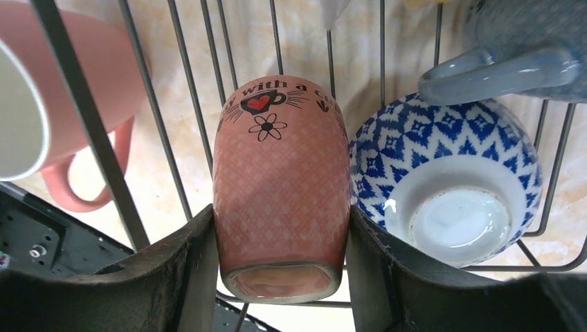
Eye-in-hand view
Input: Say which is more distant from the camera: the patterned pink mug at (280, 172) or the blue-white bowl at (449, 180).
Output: the blue-white bowl
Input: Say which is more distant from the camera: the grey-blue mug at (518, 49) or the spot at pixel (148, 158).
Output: the spot at pixel (148, 158)
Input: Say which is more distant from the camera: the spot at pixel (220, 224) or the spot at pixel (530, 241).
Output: the spot at pixel (530, 241)
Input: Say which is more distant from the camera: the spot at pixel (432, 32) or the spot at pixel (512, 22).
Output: the spot at pixel (432, 32)
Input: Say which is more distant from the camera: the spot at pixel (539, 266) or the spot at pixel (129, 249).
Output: the spot at pixel (129, 249)
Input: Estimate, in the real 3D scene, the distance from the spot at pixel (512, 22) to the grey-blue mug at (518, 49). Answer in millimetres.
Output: 11 mm
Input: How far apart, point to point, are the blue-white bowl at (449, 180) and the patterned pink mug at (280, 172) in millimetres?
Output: 87 mm
